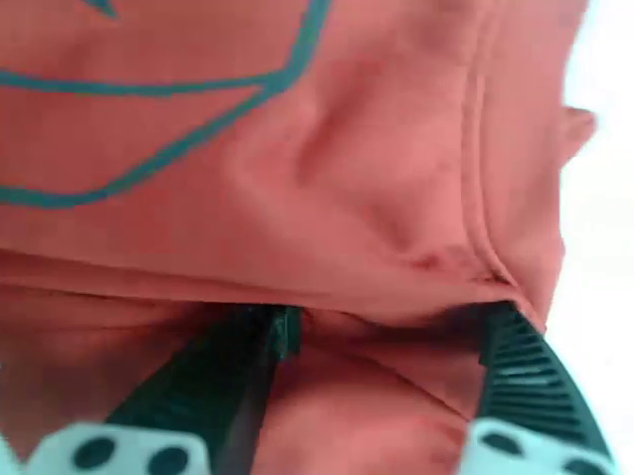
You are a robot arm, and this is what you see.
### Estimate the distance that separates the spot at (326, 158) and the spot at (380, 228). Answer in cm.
Best guess: 2.3cm.

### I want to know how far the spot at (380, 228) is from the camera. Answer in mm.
Roughly 116mm.

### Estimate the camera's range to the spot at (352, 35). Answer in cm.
The camera is 11.2cm from the spot at (352, 35).

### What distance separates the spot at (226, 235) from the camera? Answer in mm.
Approximately 109mm.

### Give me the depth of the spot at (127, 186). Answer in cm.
I'd estimate 10.6cm.

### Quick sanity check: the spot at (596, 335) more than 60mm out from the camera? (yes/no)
yes

